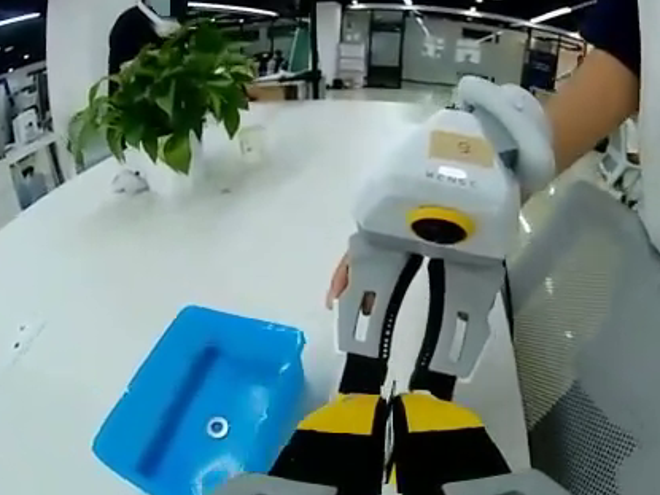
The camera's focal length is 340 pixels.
depth of pixel column 282, row 338
Answer: 26.6 centimetres, roughly.
depth of pixel column 129, row 97
Answer: 47.9 centimetres, roughly.
depth of pixel column 392, row 132
Answer: 100.2 centimetres, roughly.
depth of pixel column 242, row 223
Answer: 52.8 centimetres, roughly.
depth of pixel column 404, row 50
Answer: 519.0 centimetres, roughly.
depth of pixel column 385, row 129
Answer: 103.3 centimetres, roughly.
Let me know the depth of pixel column 463, row 292.
Answer: 16.0 centimetres, roughly.
